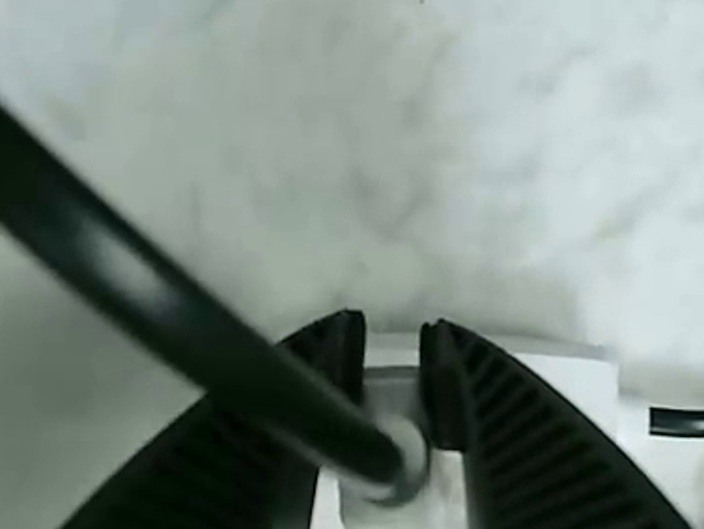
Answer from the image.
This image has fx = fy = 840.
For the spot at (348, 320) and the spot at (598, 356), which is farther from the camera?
The spot at (598, 356)

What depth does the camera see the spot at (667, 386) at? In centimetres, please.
16.3 centimetres

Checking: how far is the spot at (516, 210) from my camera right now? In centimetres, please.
16.4 centimetres

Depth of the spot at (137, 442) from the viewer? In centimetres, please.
16.0 centimetres

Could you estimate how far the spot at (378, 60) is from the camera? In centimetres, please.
16.4 centimetres

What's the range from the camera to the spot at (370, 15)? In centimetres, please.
16.4 centimetres

